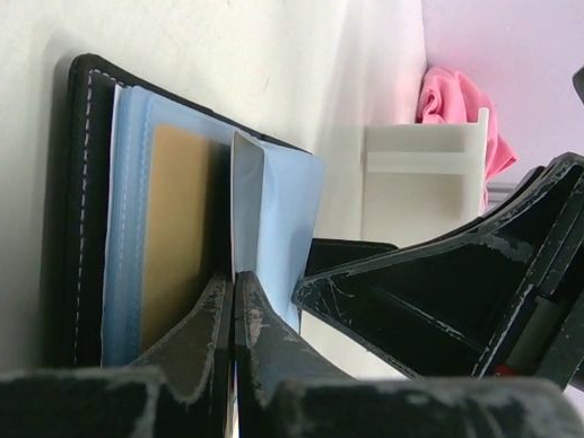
Does point (292,253) sit beyond the 32cm mark from the camera?
no

What's nearer the camera in this picture, point (421,350) or point (249,369)?
point (249,369)

how far away is point (224,168) from the camera in this shot
roughly 15.1cm

When you look at this picture and think about how far things are from the camera, which would you say is nearer, point (24,209) or point (531,71)?
point (24,209)

Could you estimate how far point (415,369) is from the camera?
roughly 19.7cm

Measure how far point (224,168) and point (415,369) are from each other.
roughly 11.2cm

